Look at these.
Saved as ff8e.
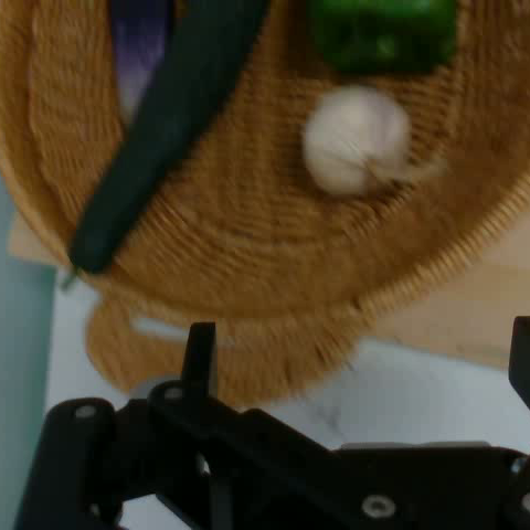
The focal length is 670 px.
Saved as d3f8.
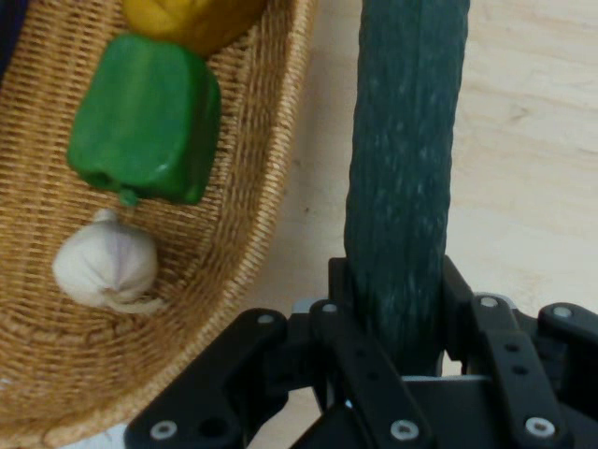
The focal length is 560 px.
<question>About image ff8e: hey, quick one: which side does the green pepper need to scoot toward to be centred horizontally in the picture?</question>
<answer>left</answer>
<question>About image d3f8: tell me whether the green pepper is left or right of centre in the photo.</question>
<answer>left</answer>
